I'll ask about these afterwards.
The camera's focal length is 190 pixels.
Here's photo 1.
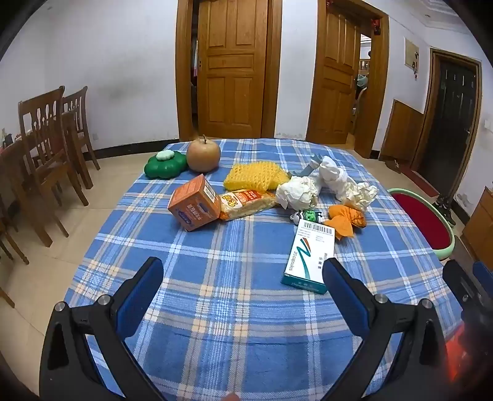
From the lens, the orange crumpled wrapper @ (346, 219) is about 23.3 centimeters away.
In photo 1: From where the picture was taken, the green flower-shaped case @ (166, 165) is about 33.5 centimeters away.
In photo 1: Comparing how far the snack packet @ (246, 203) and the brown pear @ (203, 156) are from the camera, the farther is the brown pear.
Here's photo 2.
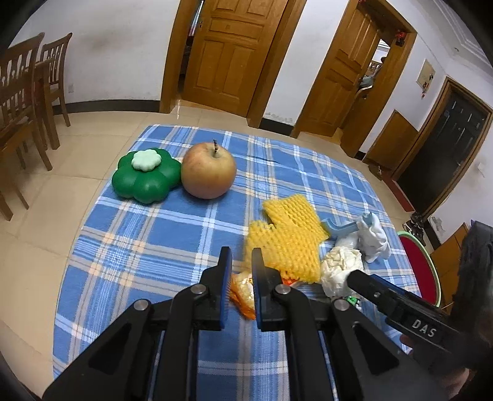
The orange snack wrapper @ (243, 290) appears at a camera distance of 15.3 centimeters.
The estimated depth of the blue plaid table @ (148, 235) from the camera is 18.0 centimeters.
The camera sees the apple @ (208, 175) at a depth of 20.1 centimeters.
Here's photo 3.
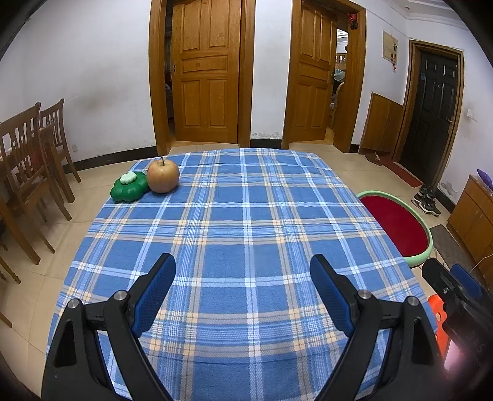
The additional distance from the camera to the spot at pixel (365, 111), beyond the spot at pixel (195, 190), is 146.2 centimeters.
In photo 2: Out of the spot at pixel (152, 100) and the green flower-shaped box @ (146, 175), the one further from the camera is the spot at pixel (152, 100).
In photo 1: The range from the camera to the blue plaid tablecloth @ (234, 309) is 15.7 centimeters.
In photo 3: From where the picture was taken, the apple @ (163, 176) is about 32.7 centimeters away.
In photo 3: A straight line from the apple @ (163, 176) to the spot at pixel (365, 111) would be 252.0 centimeters long.
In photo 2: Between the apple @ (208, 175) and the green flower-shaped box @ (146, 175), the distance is 7.7 centimeters.
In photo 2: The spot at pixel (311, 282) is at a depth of 16.7 centimeters.
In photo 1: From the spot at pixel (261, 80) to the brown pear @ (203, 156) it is 181.7 centimeters.
